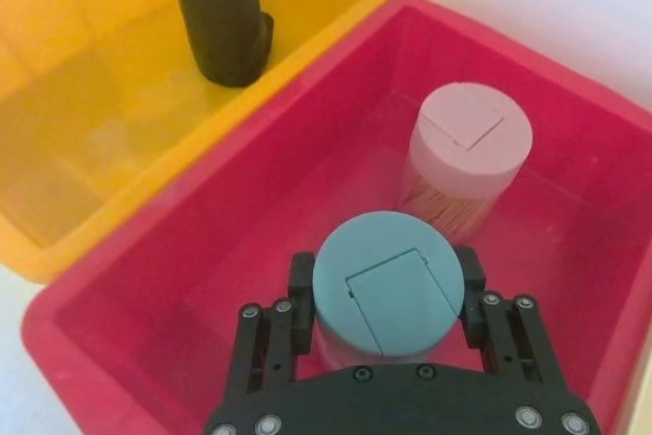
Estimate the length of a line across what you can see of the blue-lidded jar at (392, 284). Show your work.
Physical size: about 4.9 cm
Opposite edges: (312, 284), (463, 284)
Apparent size = 463 - 312 = 151 px
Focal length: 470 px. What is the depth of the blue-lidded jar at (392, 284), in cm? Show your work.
Distance from the camera = focal length * physical size / apparent size = 470 * 4.9 / 151 = 15.3 cm
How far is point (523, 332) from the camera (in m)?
0.142
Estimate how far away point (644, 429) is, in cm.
21.5
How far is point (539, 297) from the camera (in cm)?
24.3
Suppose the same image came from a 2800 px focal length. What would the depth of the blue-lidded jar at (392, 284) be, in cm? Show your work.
Distance from the camera = focal length * physical size / apparent size = 2800 * 4.9 / 151 = 90.9 cm
